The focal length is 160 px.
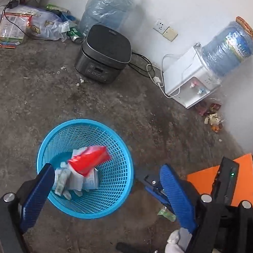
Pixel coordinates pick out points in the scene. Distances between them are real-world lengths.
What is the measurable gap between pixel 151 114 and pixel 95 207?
660mm

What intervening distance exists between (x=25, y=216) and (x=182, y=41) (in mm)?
1253

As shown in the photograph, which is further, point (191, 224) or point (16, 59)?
point (16, 59)

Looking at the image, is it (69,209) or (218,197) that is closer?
(218,197)

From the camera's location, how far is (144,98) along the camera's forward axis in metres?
0.948

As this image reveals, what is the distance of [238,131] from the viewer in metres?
1.592

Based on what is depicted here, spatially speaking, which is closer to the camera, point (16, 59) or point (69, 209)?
point (69, 209)

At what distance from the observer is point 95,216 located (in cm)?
31.6

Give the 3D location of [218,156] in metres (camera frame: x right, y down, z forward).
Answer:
(0.867, 0.274, 1.269)

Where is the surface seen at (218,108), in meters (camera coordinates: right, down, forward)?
(0.924, -0.174, 1.369)

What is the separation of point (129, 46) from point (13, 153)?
0.724 meters

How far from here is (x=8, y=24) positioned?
524mm

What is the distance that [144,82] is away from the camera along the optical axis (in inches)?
40.27

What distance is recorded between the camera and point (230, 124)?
153.1cm

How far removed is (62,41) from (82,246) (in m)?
1.034

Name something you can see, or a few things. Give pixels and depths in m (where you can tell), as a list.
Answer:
- dark rice cooker (104, 52): 0.623 m
- white water dispenser (190, 79)
- small green wrapper (167, 214): 0.661 m
- plastic-wrapped water jug (105, 9)

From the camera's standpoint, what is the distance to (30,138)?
496 mm

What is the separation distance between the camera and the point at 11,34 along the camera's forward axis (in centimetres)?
55.8
